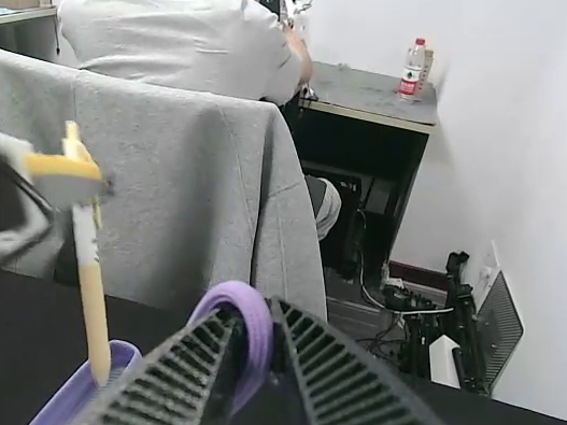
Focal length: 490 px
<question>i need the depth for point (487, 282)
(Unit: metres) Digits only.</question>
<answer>1.52</answer>
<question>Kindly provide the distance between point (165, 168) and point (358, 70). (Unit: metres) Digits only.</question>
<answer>1.32</answer>
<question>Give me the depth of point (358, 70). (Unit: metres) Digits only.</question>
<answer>1.82</answer>
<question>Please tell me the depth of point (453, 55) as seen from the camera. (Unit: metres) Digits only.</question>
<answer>1.61</answer>
